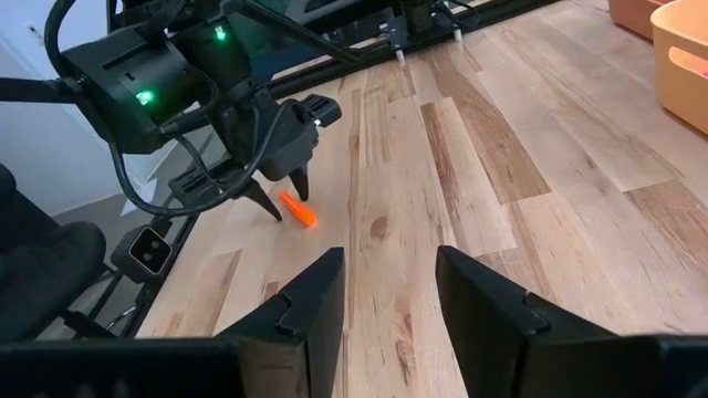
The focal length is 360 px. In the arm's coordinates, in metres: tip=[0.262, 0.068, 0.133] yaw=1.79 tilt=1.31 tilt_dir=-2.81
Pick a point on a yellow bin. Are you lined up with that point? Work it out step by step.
Yellow bin: at (679, 20)
Spot straight below the gripper: below the image
Error right in the image ~ 0.254 m
Error up in the image ~ 0.266 m
Image right, in the arm's axes = (cos(yaw), sin(yaw)) = (cos(1.79), sin(1.79)) = (-0.217, 0.976)
Image up, in the arm's axes = (-sin(yaw), cos(yaw)) = (-0.976, -0.217)
Move = error right * image right + error up * image up = 0.254 * (-0.217, 0.976) + 0.266 * (-0.976, -0.217) = (-0.315, 0.190) m
Goal = tip + move = (0.262, 0.068) + (-0.315, 0.190) = (-0.053, 0.258) m
Distance to move = sqrt((-0.315)**2 + 0.190**2) = 0.368 m
Lined up (within 0.02 m)? 0.368 >= 0.02, so no
